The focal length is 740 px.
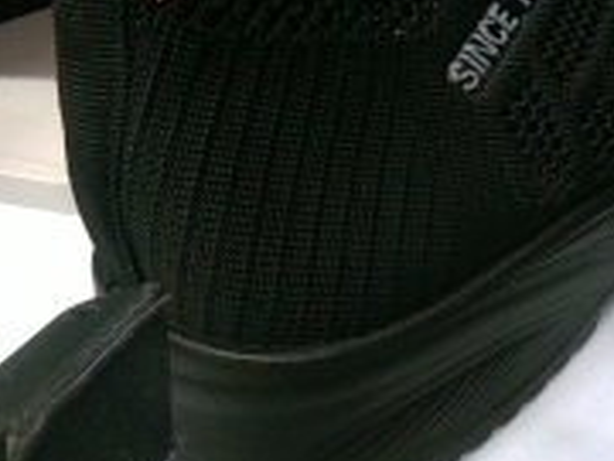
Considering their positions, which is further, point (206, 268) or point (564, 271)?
point (564, 271)

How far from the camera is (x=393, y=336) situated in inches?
5.24

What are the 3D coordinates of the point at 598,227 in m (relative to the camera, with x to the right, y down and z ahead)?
(0.063, -0.001, 0.154)

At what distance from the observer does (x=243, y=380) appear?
13.0cm

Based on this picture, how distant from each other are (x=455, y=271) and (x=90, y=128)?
0.07 metres

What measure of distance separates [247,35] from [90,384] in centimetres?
7.0

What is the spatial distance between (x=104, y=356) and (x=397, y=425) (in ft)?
0.23

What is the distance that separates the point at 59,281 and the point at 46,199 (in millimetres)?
40

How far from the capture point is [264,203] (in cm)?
13.0

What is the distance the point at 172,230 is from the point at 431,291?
4.8 centimetres

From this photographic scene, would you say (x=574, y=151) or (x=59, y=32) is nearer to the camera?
(x=59, y=32)

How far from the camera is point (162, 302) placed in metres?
0.10

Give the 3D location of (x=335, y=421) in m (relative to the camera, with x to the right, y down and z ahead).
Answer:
(0.006, 0.035, 0.132)

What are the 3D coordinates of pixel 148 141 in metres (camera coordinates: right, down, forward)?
(-0.026, -0.014, 0.129)

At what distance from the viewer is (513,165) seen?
0.14 metres

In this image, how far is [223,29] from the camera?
126 mm

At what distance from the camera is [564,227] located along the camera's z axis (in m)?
0.15

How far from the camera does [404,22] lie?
0.465ft

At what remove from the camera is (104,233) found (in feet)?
0.45

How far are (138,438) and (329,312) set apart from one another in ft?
0.17
